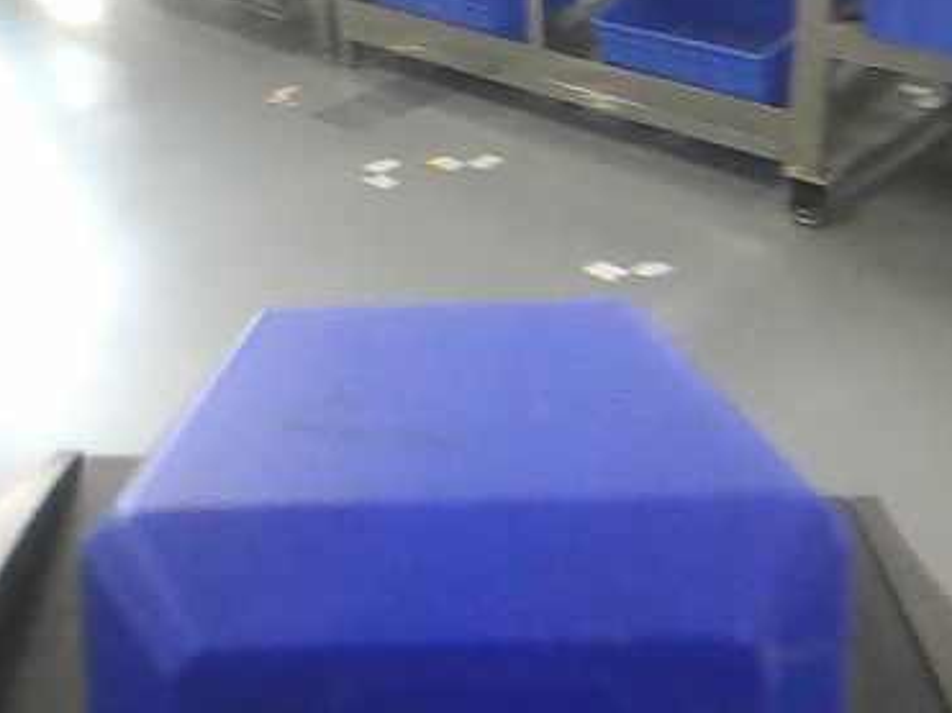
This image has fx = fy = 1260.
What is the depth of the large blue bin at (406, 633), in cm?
7.5
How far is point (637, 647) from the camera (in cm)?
7.0
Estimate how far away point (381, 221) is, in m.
2.423
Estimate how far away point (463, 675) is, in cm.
7.1
